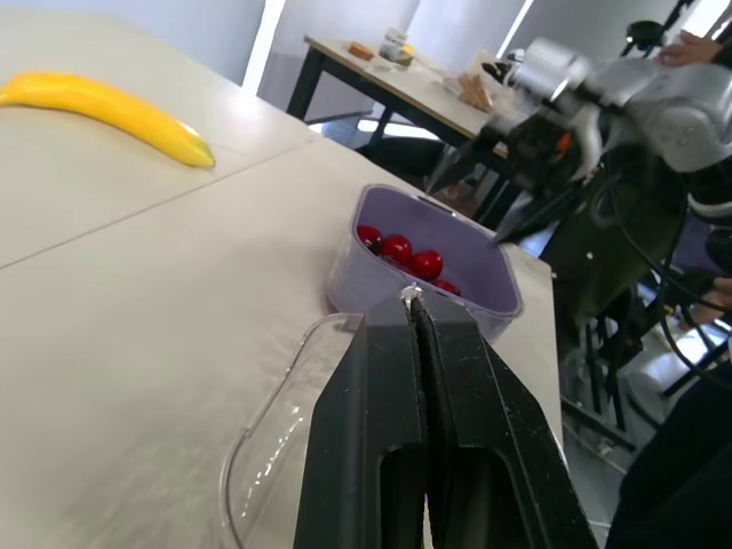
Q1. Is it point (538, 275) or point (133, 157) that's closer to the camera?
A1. point (133, 157)

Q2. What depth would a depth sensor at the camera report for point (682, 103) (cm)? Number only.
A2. 29.4

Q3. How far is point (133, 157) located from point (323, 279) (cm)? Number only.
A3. 21.0

